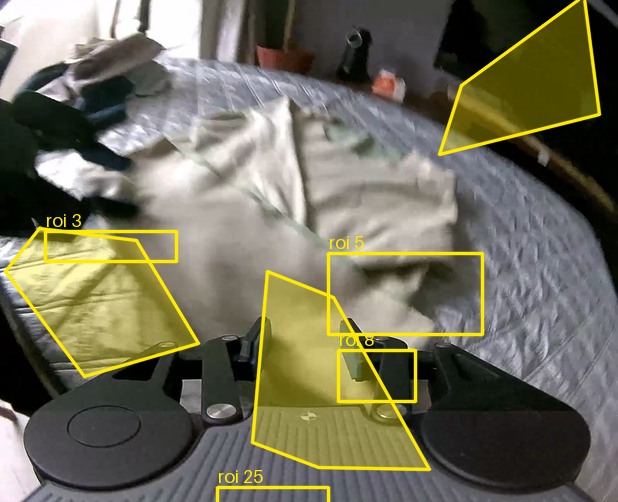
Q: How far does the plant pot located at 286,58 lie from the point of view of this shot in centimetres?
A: The plant pot located at 286,58 has a depth from the camera of 88.1 cm.
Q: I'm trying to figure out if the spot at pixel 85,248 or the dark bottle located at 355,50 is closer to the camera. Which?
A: Out of the spot at pixel 85,248 and the dark bottle located at 355,50, closest to the camera is the spot at pixel 85,248.
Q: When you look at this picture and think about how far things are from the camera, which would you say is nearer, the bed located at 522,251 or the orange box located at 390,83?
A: Out of the bed located at 522,251 and the orange box located at 390,83, closest to the camera is the bed.
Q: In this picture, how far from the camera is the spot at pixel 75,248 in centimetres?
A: The camera sees the spot at pixel 75,248 at a depth of 19.5 cm.
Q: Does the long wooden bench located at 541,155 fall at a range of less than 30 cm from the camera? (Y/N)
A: N
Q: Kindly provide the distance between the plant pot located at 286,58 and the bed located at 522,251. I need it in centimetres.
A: The bed located at 522,251 lies at a distance from the plant pot located at 286,58 of about 102.5 cm.
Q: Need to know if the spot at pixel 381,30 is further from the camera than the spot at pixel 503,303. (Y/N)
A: Y
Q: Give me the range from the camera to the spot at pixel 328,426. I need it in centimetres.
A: The distance between the lens and the spot at pixel 328,426 is 5.3 cm.
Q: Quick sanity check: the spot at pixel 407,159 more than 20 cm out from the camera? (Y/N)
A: Y
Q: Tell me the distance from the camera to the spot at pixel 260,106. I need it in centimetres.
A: Looking through the camera, the spot at pixel 260,106 is about 40.2 cm away.
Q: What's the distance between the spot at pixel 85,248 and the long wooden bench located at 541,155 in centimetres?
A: The spot at pixel 85,248 and the long wooden bench located at 541,155 sit about 114.9 cm from each other.
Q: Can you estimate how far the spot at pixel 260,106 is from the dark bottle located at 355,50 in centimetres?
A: A string stretched from the dark bottle located at 355,50 to the spot at pixel 260,106 would measure 83.8 cm.
